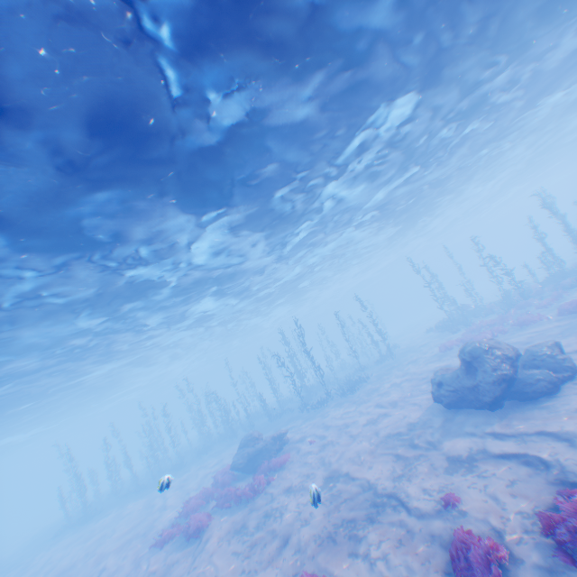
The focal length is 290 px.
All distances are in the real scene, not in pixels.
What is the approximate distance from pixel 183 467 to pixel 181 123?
106ft

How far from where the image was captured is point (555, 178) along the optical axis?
6394 centimetres

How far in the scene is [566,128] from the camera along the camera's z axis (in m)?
29.6

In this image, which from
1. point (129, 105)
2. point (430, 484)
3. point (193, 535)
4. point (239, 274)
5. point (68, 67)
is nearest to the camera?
point (68, 67)

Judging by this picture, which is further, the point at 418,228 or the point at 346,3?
the point at 418,228

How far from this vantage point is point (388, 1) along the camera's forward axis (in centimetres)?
805

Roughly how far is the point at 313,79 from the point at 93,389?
142 feet

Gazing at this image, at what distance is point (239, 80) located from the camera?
26.7 feet

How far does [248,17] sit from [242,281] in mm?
19821

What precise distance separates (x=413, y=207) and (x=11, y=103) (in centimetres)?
3049

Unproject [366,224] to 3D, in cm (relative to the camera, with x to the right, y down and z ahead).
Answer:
(741, -604, 2742)

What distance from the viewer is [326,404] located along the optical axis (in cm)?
2488

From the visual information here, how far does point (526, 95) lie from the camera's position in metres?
17.8

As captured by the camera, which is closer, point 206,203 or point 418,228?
point 206,203

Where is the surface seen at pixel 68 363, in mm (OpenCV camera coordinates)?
(-18001, 6173, 23656)

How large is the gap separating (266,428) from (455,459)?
2158cm

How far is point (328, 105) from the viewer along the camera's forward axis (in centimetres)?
1063

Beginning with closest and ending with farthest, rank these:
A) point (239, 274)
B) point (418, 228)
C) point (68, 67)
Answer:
point (68, 67), point (239, 274), point (418, 228)

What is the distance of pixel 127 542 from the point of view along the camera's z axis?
16.8 metres

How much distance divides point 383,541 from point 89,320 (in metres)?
18.7

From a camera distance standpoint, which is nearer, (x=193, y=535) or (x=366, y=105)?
(x=366, y=105)

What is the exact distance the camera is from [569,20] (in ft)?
42.1

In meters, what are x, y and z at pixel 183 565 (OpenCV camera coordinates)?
(-4.10, 10.83, 11.27)
